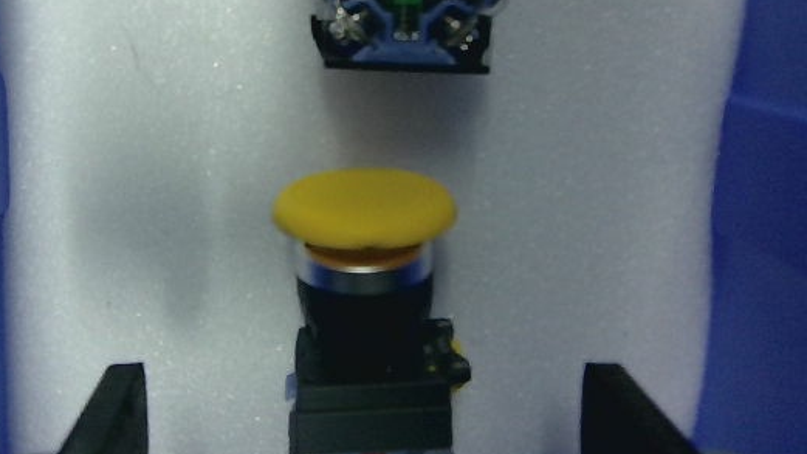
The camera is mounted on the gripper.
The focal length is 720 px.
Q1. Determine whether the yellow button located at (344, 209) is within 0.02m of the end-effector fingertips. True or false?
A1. False.

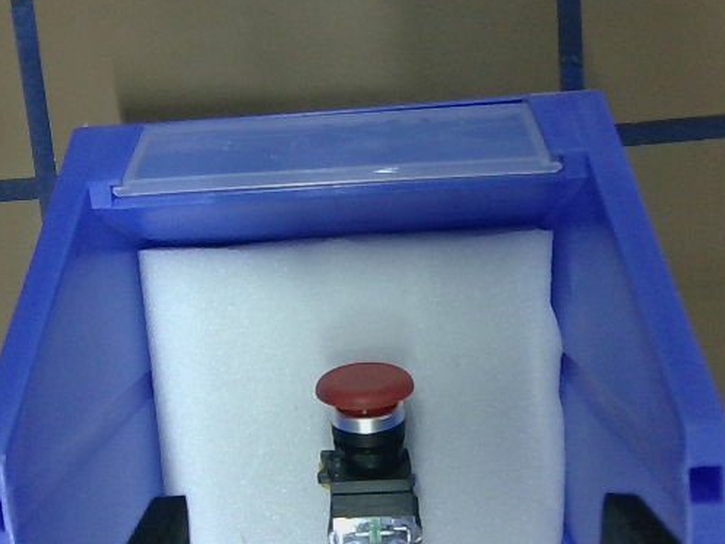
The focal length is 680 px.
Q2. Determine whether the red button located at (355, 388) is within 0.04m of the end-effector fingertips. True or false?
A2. False.

